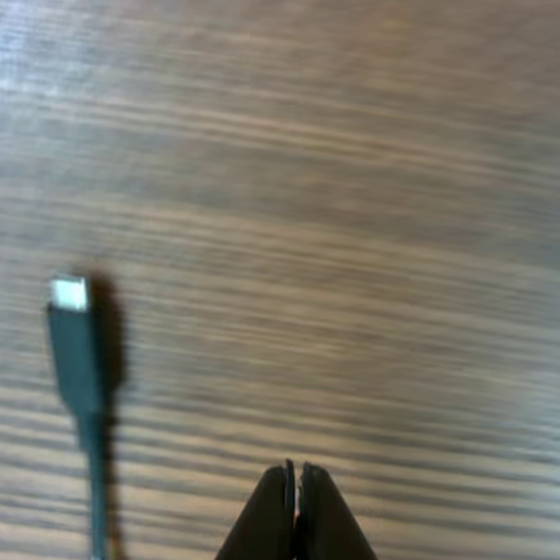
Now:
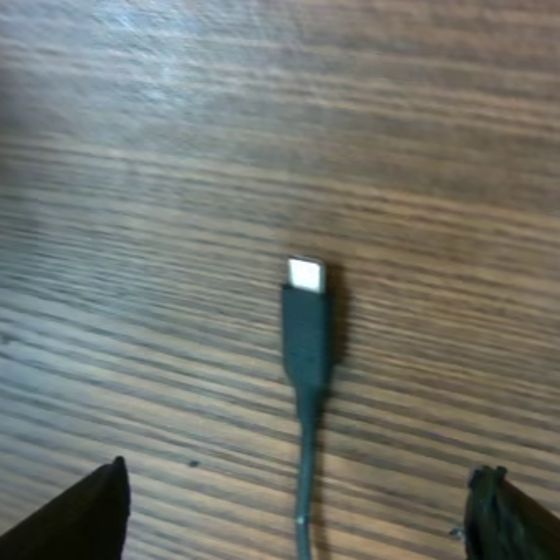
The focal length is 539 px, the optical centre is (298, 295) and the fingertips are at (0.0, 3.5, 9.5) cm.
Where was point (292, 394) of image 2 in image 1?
[72, 425]
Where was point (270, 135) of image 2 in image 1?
[11, 151]
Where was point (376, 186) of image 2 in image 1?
[127, 202]
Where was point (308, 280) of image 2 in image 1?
[72, 301]
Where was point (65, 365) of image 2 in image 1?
out of view
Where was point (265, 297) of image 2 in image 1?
[29, 323]
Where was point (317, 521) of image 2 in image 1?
[118, 559]
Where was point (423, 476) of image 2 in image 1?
[216, 495]
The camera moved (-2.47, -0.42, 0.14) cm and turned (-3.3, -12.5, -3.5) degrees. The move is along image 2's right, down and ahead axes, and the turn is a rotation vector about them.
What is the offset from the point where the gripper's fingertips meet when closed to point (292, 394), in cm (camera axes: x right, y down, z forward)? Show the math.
Same point in image 1: (72, 425)
Lens distortion: small
Without the rotation = (72, 425) rotated by (3.3, 12.5, 3.5) degrees = (196, 376)
Shift in x = 196 − 292 = -96 px
Pixels from centre = 196 − 298 = -102 px
Depth = (focal length × move right − pixels from centre × move ahead) ÷ shift = (539 × (-2.47) − (-102) × 0.14) ÷ (-96) = (-1331.33 − (-14.28)) ÷ (-96) = -1317.05 ÷ (-96) = 13.7 cm
Right of the camera = (x − centre x) × depth ÷ focal length = (292 − 298) × 13.7 ÷ 539 = -0.2 cm
Down from the camera = (y − centre y) × depth ÷ focal length = (394 − 295) × 13.7 ÷ 539 = 2.5 cm
Offset = (right, down, depth) − fingertips = (-0.2, 2.5, 13.7) − (0.0, 3.5, 9.5) = (-0.2, -1.0, 4.2) cm
Between the fingers? no
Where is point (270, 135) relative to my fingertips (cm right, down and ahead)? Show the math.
Same point in image 1: (11, 151)
Lens distortion: small
Without the rotation = (11, 151) rotated by (3.3, 12.5, 3.5) degrees = (154, 118)
Shift in x = 154 − 270 = -116 px
Pixels from centre = 154 − 298 = -144 px
Depth = (focal length × move right − pixels from centre × move ahead) ÷ shift = (539 × (-2.47) − (-144) × 0.14) ÷ (-116) = (-1331.33 − (-20.16)) ÷ (-116) = -1311.17 ÷ (-116) = 11.3 cm
Right of the camera = (x − centre x) × depth ÷ focal length = (270 − 298) × 11.3 ÷ 539 = -0.6 cm
Down from the camera = (y − centre y) × depth ÷ focal length = (135 − 295) × 11.3 ÷ 539 = -3.4 cm
Offset = (right, down, depth) − fingertips = (-0.6, -3.4, 11.3) − (0.0, 3.5, 9.5) = (-0.6, -6.9, 1.8) cm
Between the fingers? no
